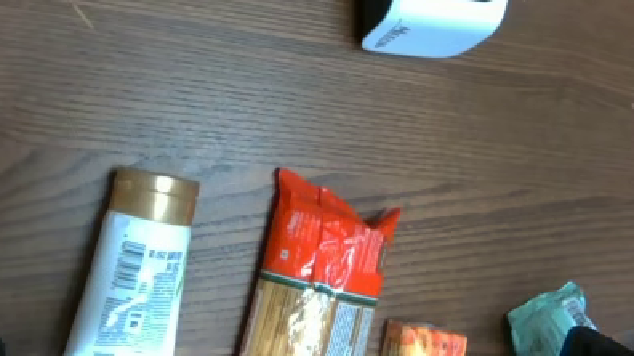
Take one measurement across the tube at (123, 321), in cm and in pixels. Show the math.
Actual size ≈ 5.5 cm
Endpoints: (79, 310), (175, 334)
Size in the image = √((175 − 79)² + (334 − 310)²) = 99 px
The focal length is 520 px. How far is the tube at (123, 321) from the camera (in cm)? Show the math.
Distance from the camera = focal length × actual size ÷ size in the image = 520 × 5.5 ÷ 99 = 28.9 cm
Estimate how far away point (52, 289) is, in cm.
30.7
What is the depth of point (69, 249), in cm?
31.1
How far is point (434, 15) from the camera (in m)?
0.34
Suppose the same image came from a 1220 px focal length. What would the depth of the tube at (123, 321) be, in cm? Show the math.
Distance from the camera = focal length × actual size ÷ size in the image = 1220 × 5.5 ÷ 99 = 67.8 cm
